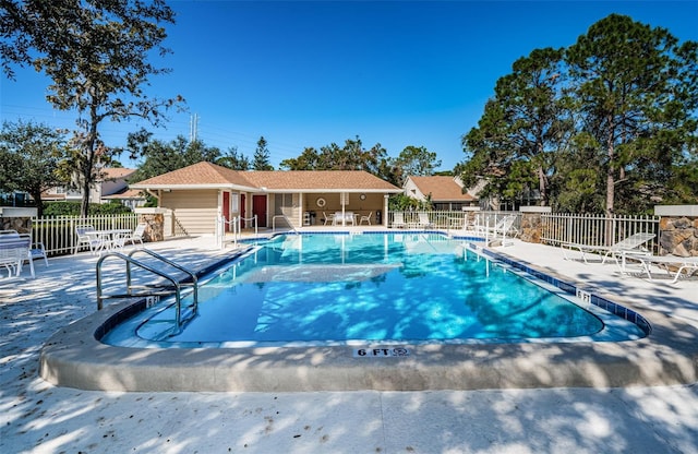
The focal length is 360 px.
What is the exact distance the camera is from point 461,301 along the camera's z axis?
6.28 meters

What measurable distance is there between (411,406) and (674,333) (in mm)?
2795

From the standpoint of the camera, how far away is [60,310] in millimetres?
4695

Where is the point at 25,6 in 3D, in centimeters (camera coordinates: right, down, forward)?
(-504, -344, 553)

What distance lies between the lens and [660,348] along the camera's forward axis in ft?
9.73

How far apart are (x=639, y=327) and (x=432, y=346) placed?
2865mm

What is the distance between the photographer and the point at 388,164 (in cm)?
4809

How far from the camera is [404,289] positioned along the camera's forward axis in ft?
23.1

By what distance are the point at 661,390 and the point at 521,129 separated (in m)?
24.0

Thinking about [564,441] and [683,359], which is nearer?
[564,441]

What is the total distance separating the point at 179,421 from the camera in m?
2.31

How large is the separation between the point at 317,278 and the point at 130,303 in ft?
12.6

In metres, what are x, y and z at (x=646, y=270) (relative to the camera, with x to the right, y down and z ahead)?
(5.70, 0.83, 6.81)

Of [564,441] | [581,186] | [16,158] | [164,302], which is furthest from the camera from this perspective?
[16,158]

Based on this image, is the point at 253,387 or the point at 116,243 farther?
the point at 116,243

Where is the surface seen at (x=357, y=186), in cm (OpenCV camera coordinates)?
(48, -241, 2095)

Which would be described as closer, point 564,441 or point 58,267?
point 564,441

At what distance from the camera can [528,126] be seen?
2317 centimetres

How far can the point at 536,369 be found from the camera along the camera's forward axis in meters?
2.71

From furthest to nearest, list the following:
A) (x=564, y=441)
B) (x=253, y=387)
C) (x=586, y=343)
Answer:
(x=586, y=343)
(x=253, y=387)
(x=564, y=441)

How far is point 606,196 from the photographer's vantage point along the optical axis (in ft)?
59.3

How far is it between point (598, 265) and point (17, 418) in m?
9.78

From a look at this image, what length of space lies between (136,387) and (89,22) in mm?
6895
